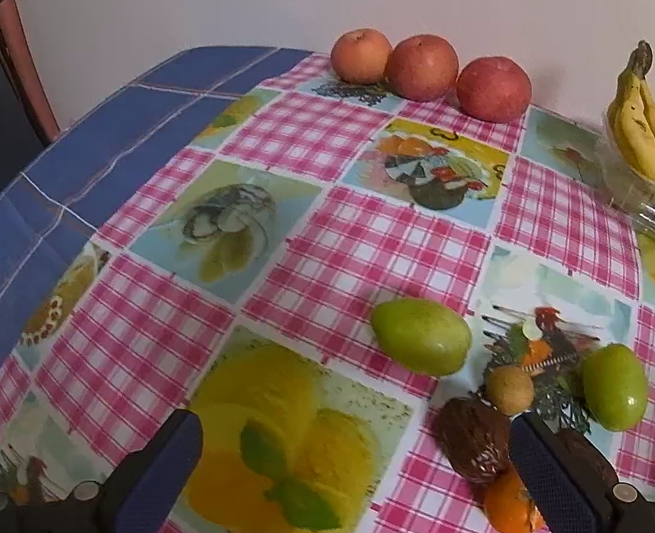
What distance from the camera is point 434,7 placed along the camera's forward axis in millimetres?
348

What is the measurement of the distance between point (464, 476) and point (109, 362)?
21.9 centimetres

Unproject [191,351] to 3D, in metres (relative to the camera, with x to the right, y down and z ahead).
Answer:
(-0.083, 0.050, 0.207)

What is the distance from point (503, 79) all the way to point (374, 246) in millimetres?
226

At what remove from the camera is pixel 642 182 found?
0.677 ft

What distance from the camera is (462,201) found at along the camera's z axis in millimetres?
259

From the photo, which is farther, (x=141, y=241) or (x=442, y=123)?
(x=442, y=123)

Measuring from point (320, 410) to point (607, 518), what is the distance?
0.151 m

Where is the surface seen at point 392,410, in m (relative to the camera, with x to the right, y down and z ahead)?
(0.033, 0.074, 0.179)

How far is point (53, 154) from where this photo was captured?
15.34 inches

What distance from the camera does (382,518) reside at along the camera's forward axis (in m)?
0.145

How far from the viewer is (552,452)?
73 millimetres

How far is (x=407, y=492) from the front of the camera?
15.2 cm

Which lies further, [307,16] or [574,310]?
[307,16]

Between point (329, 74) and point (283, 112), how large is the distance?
0.388 ft

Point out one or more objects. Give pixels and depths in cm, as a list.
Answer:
- small tan fruit (510, 391): 15.9 cm
- orange (511, 506): 12.0 cm

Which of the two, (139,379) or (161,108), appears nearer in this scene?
(139,379)

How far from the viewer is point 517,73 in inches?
11.73
